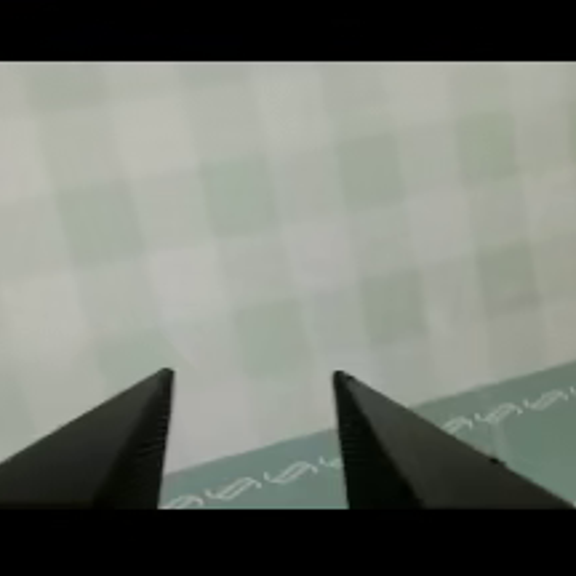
<question>How far is the surface at (x=569, y=97) from the surface at (x=257, y=273), in mm? Just the number.</question>
<answer>222</answer>
<question>Camera distance of the surface at (x=257, y=273), in mm? Just the number.</question>
<answer>360</answer>
<question>What depth does the camera see the surface at (x=414, y=81) at, in mm? Just the number.</question>
<answer>375</answer>
